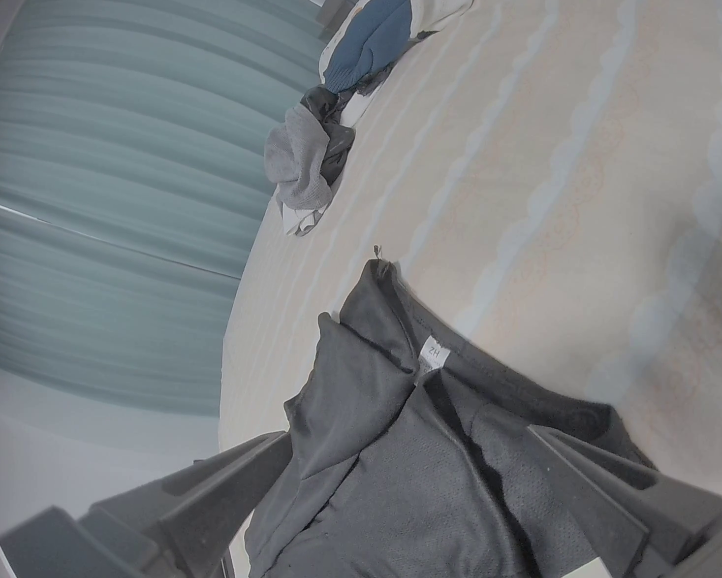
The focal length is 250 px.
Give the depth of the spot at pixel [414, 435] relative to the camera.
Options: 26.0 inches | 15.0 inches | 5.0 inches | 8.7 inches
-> 5.0 inches
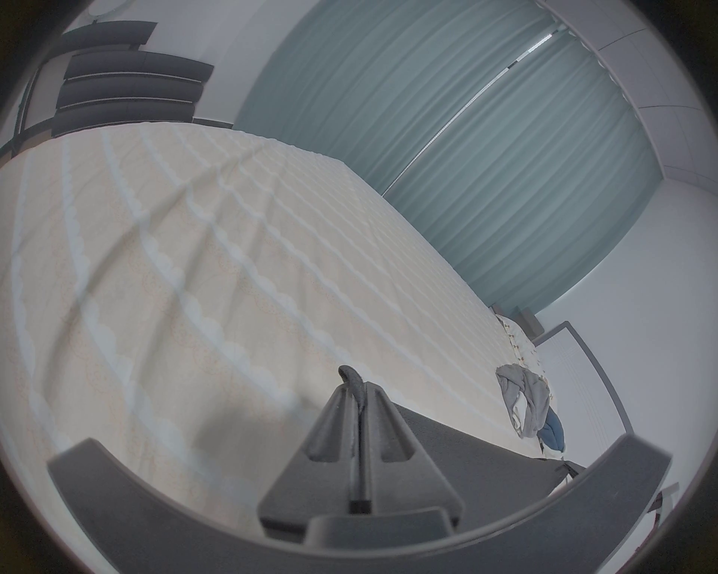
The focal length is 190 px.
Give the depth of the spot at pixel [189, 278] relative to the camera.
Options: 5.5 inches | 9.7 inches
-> 5.5 inches
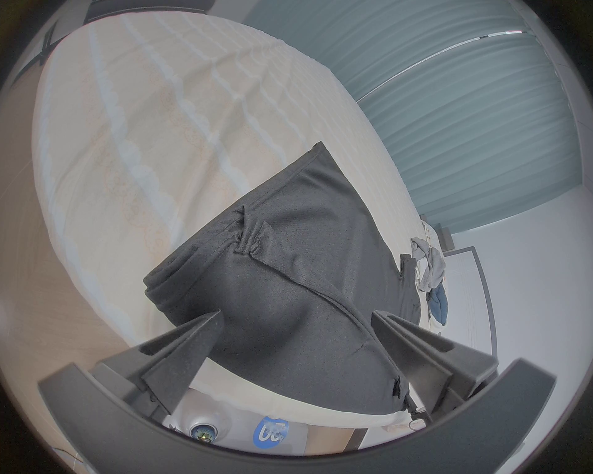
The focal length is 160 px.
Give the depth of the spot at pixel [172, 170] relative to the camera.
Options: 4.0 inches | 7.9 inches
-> 4.0 inches
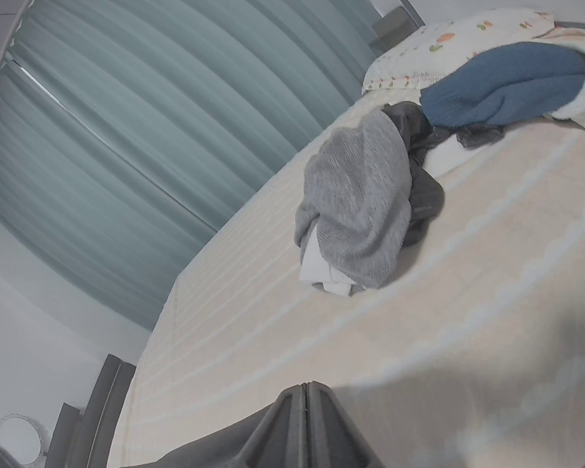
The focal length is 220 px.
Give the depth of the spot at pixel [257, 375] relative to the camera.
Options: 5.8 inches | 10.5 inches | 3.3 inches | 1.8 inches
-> 10.5 inches
